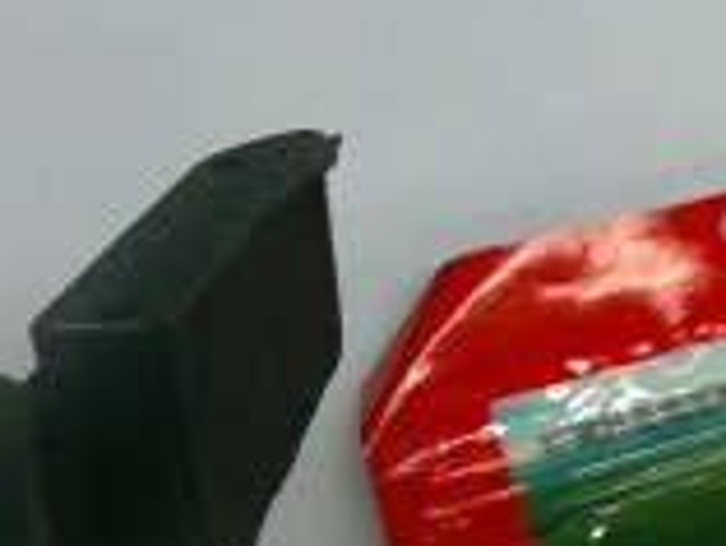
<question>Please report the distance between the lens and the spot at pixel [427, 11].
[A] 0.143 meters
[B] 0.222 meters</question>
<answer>B</answer>
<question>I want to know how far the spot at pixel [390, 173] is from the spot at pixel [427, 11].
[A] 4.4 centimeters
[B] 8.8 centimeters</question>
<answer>A</answer>
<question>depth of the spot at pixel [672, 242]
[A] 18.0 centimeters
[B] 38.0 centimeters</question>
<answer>A</answer>
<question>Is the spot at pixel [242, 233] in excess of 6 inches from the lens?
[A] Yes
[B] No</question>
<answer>B</answer>
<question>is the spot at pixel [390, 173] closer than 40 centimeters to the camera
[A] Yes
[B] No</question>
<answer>A</answer>
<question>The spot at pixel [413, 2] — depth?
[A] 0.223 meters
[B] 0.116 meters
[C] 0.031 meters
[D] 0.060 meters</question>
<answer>A</answer>
